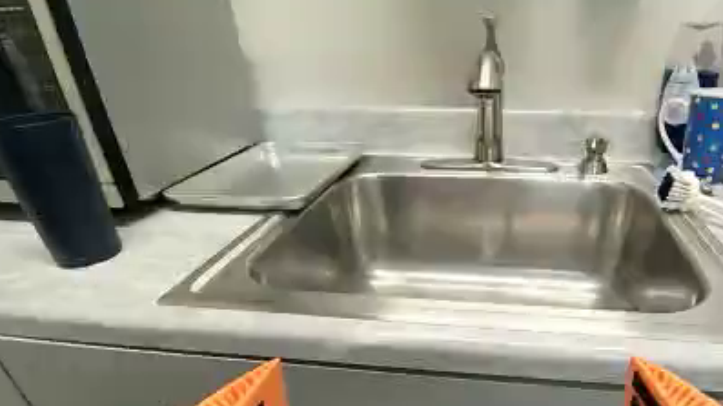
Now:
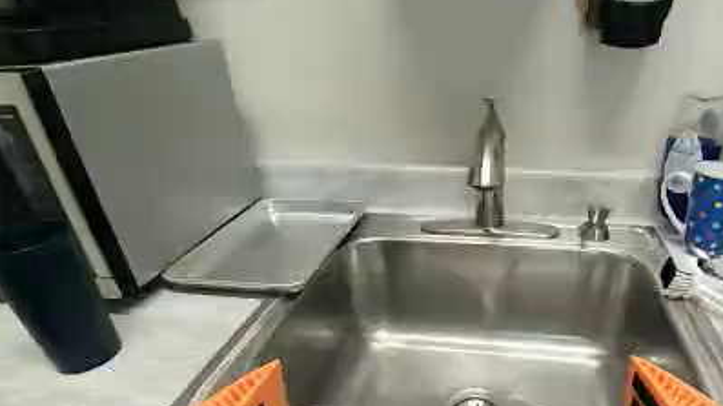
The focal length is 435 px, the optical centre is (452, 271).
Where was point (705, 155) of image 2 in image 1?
[702, 82]
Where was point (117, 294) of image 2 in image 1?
[119, 201]
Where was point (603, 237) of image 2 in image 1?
[602, 170]
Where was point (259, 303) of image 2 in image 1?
[258, 218]
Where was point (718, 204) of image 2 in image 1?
[715, 125]
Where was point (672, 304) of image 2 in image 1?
[671, 217]
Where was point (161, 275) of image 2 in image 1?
[162, 193]
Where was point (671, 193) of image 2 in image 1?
[668, 126]
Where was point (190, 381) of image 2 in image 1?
[188, 273]
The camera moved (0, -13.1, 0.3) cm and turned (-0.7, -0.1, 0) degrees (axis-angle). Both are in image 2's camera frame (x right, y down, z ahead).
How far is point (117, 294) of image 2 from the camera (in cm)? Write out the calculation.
Match in image 1: (119, 201)
Lens distortion: small
Corrected for the turn = (119, 201) rotated by (0.7, 0.1, 0) degrees = (120, 196)
Disparity in y = 196 − 294 = -98 px
Pixels from centre = 196 − 271 = -75 px
Depth = (focal length × move down − pixels from centre × move ahead) / disparity = (435 × (-13.1) − (-75) × 0.3) / (-98) = (-5698.5 − (-22.5)) / (-98) = -5676 / (-98) = 57.9 cm
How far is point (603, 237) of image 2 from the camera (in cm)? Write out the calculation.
Match in image 1: (602, 170)
Lens distortion: small
Corrected for the turn = (602, 170) rotated by (0.7, 0.1, 0) degrees = (603, 164)
Disparity in y = 164 − 237 = -73 px
Pixels from centre = 164 − 271 = -107 px
Depth = (focal length × move down − pixels from centre × move ahead) / disparity = (435 × (-13.1) − (-107) × 0.3) / (-73) = (-5698.5 − (-32.1)) / (-73) = -5666.4 / (-73) = 77.6 cm
